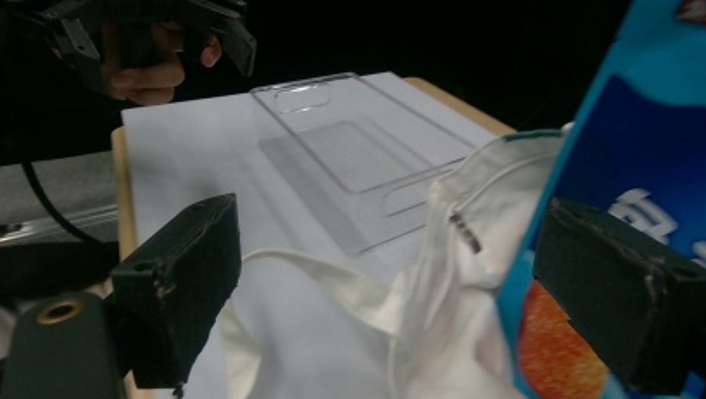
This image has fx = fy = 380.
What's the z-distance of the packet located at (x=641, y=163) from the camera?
About 177 mm.
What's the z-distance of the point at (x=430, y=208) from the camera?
About 269 mm.
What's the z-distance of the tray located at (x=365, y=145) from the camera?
About 536 mm.
